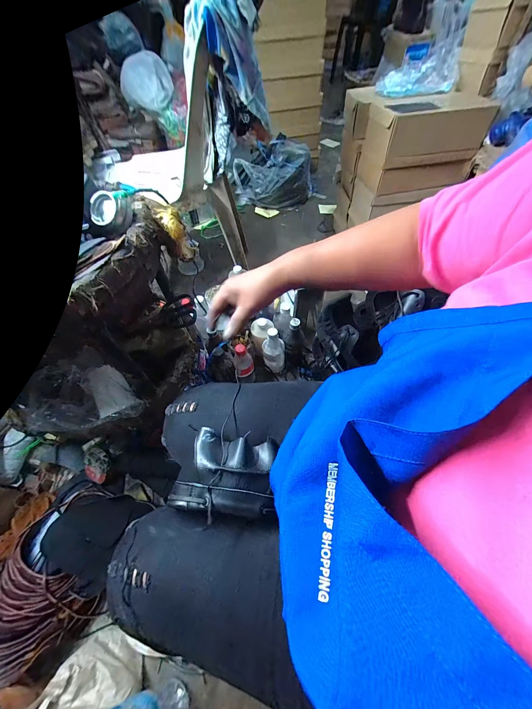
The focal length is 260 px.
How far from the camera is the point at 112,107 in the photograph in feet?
4.100

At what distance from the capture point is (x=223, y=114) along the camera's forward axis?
67.4 cm

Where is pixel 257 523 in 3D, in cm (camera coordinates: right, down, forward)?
(-0.9, 17.9, 27.9)

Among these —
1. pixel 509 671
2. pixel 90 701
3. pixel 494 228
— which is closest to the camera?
pixel 509 671

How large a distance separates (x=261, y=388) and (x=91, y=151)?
1.520 meters

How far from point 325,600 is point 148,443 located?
0.667 meters

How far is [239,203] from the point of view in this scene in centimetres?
142.3

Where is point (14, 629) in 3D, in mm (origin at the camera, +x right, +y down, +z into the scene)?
(-470, 515, 491)

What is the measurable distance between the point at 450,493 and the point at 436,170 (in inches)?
42.67

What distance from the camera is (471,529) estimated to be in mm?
128

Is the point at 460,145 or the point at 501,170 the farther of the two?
the point at 460,145

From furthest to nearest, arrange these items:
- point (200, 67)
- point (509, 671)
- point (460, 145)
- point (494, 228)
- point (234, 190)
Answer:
point (234, 190), point (460, 145), point (200, 67), point (494, 228), point (509, 671)

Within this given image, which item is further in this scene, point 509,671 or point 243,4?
point 243,4

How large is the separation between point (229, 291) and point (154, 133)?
1.505m

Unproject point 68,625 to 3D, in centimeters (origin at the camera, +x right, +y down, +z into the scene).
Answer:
(-38.7, 53.0, 51.4)

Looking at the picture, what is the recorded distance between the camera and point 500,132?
0.765 meters

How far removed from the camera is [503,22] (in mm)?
742

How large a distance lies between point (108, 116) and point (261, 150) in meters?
0.745

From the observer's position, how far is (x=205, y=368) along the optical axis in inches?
30.91

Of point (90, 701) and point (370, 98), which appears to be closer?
point (90, 701)

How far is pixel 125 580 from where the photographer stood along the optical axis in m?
0.258

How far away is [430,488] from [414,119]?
1.015 m

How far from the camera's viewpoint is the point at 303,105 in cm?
134.1
